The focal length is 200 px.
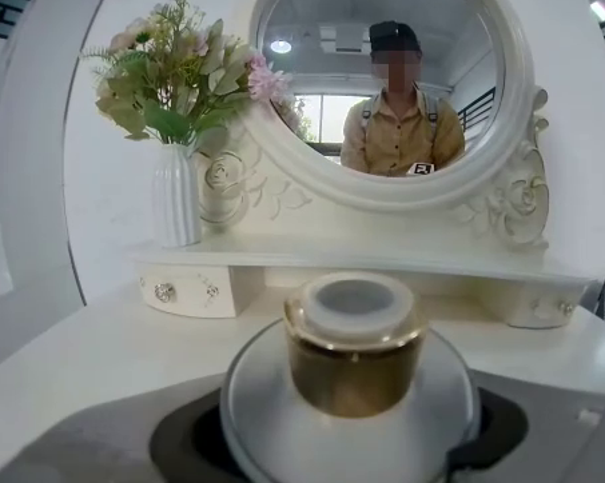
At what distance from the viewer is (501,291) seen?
0.653 ft

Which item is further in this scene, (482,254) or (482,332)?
(482,254)

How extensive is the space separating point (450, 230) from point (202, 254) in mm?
347

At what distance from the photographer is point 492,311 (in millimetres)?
212

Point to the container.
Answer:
[351,379]

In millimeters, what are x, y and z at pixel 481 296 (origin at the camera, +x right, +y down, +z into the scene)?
(288, 86, 241)

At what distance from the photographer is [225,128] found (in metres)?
0.298

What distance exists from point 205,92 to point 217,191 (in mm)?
143

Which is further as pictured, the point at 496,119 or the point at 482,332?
the point at 496,119

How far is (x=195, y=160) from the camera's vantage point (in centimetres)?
31.3

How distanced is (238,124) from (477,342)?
1.460ft

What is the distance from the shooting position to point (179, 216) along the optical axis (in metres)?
0.233

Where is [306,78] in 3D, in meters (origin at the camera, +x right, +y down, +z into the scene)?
(-0.030, -2.795, 2.999)

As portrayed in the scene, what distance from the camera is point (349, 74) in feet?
8.929

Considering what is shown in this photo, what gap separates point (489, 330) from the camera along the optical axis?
181mm

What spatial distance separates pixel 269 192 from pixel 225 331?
0.676 ft

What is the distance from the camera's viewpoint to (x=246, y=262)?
209 millimetres
